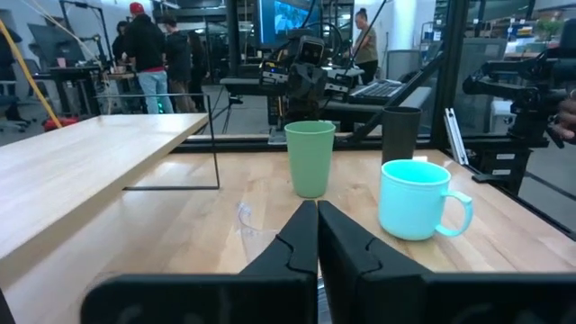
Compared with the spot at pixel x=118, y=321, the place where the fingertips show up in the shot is higher.
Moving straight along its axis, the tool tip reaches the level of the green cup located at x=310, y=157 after 361 mm.
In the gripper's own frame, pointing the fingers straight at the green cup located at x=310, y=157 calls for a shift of 21 mm right and 98 mm down.
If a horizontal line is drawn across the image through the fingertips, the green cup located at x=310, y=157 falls above it.
